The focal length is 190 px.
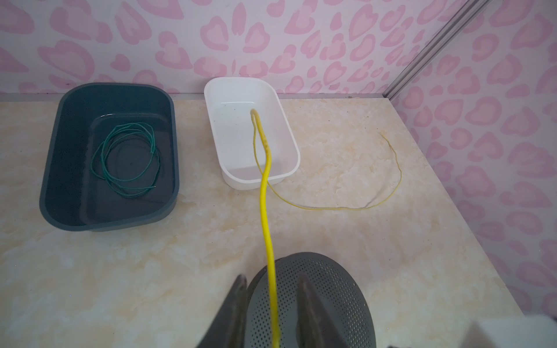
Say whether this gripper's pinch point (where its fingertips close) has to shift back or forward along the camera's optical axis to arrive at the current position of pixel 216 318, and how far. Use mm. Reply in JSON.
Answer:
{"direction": "back", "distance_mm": 25}

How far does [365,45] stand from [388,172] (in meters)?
0.334

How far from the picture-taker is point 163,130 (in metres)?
0.406

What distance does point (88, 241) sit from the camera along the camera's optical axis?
29.8 cm

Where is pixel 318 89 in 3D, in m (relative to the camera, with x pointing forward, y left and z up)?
(0.626, -0.150, 0.253)

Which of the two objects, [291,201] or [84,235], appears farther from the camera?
[291,201]

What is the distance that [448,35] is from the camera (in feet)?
1.831

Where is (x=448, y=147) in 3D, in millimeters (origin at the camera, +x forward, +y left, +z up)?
(619, -562, 78)

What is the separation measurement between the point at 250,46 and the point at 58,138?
1.249 ft

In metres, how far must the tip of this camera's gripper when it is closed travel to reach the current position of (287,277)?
0.221

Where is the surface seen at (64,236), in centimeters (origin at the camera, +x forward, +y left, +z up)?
(29.3, 31.0, -8.7)

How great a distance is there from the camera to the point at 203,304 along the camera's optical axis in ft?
1.000

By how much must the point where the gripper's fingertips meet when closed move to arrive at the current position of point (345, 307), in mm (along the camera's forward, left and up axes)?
(204, -115, -141)

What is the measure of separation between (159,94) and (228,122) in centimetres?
14.4

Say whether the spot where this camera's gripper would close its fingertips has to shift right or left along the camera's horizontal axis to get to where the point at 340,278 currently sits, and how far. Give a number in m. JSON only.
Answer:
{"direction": "right", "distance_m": 0.112}

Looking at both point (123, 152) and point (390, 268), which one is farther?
point (390, 268)

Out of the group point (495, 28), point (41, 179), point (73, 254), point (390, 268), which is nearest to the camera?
point (73, 254)

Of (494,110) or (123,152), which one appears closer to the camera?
(123,152)

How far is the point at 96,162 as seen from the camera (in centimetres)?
34.3

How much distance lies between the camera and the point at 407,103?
70.8 centimetres

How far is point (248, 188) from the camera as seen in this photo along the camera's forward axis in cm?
38.6

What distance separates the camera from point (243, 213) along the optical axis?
0.383 metres

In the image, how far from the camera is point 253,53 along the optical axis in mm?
457

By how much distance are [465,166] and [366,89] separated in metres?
0.375

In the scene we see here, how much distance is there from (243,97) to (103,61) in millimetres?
278

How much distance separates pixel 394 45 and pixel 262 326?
2.360ft

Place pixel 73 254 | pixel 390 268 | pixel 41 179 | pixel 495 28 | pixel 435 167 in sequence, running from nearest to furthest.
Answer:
pixel 73 254 < pixel 41 179 < pixel 390 268 < pixel 495 28 < pixel 435 167
